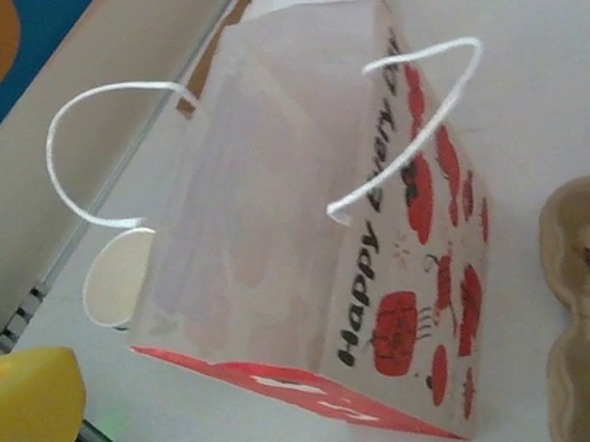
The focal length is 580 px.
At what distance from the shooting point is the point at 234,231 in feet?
1.228

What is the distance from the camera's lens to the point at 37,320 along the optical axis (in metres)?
0.761

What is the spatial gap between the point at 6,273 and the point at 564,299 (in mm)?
732

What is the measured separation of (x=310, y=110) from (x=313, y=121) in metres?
0.013

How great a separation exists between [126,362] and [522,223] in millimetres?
439

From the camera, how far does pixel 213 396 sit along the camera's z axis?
1.897ft

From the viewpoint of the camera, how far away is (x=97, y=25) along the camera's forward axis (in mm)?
824

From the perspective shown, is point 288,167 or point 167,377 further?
point 167,377

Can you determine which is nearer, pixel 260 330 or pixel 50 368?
pixel 50 368

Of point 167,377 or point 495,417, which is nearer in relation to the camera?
point 495,417

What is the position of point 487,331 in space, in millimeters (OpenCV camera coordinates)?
(158, 91, 466)

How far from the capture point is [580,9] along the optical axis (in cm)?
54.6

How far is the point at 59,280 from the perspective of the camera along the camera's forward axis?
30.57 inches

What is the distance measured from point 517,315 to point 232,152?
26.6 centimetres

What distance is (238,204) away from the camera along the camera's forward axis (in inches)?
14.87

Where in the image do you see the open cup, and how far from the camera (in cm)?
[114, 279], 50.4 cm

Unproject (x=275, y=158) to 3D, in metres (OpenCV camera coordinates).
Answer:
(-0.014, -0.045, 0.414)

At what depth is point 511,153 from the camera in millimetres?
520
